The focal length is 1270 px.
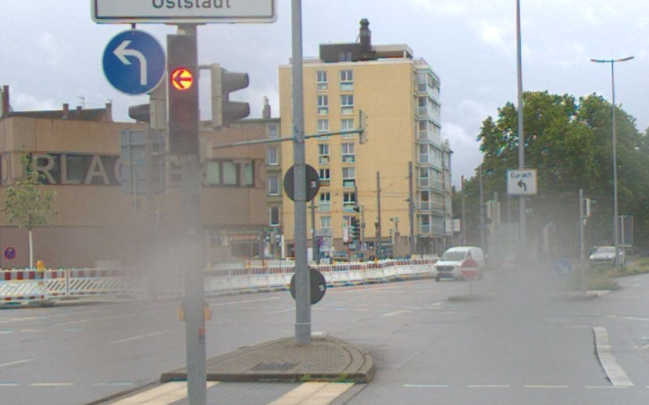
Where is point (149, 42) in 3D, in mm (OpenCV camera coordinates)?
(-1619, -1423, 12284)

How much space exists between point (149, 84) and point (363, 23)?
2074mm

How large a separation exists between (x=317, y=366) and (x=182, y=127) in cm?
4855

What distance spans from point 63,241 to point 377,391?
47.8 metres

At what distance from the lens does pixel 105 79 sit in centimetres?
1240

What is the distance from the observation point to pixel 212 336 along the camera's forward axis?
77.8ft

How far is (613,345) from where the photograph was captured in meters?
20.4

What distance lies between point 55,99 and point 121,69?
65 centimetres

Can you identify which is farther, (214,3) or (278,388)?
(278,388)

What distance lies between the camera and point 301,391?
14.2 meters

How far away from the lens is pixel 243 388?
1446cm

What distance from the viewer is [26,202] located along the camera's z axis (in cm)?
5216

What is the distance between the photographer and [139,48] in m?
12.3

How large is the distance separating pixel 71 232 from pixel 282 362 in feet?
148

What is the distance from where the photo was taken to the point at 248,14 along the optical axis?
482 inches

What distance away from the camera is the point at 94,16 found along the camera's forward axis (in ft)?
40.4

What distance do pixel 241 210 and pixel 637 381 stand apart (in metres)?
51.3

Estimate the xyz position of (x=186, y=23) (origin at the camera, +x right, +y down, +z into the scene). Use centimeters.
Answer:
(-128, -160, 1232)

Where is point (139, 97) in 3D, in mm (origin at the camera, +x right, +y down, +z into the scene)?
(-1705, -933, 12295)
